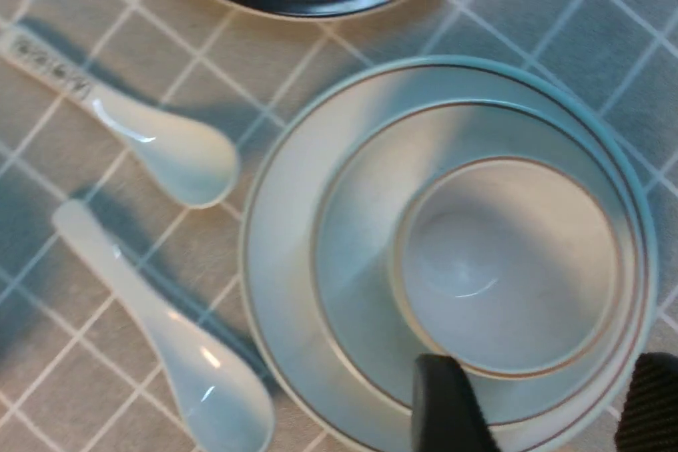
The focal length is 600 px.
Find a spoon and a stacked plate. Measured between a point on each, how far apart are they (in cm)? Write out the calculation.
Spoon: at (171, 347), depth ≈ 27.5 cm
Stacked plate: at (278, 234), depth ≈ 26.0 cm
Gap across the image ≈ 7.1 cm
Depth gap = 27.5 − 26.0 = 1.5 cm
Straight-line distance = √(gap across the image² + depth gap²) = √(7.1² + 1.5²) = 7.3 cm
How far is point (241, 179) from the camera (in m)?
0.271
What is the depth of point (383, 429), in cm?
26.2
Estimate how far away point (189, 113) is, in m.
0.269
